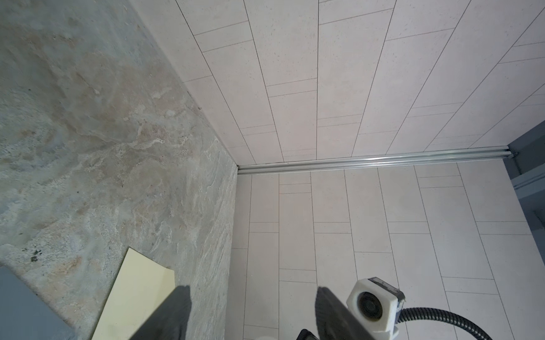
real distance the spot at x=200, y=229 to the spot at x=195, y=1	47.3 centimetres
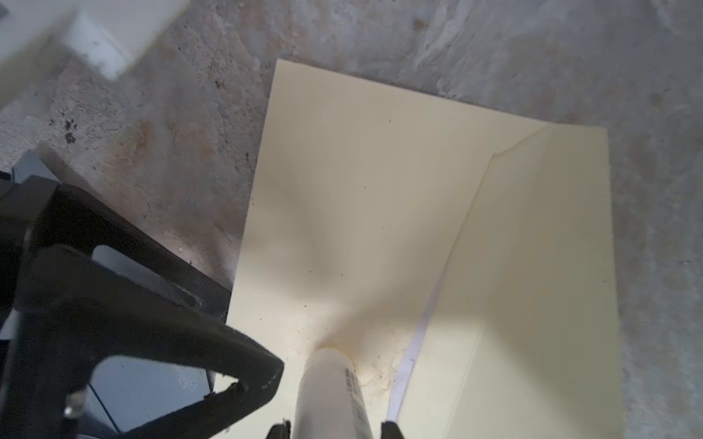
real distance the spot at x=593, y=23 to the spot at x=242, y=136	14.1 centimetres
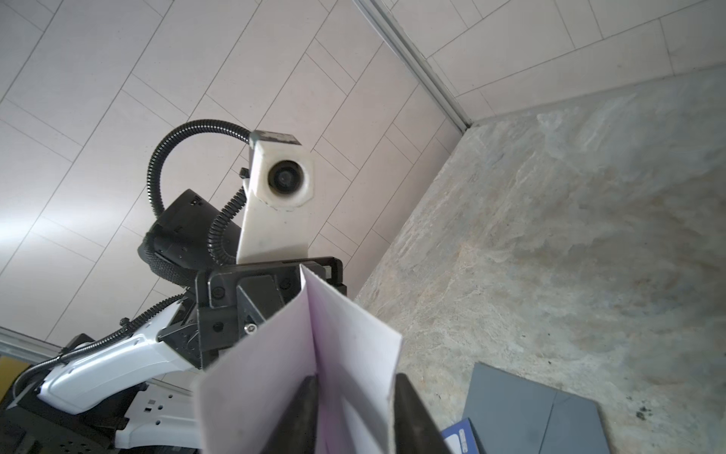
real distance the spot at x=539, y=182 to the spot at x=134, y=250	84.8 centimetres
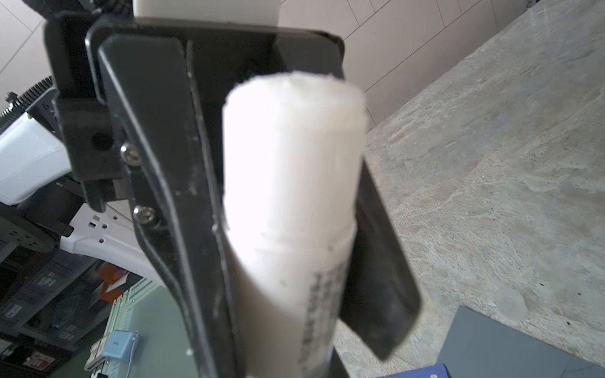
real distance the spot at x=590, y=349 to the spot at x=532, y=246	10.5 centimetres
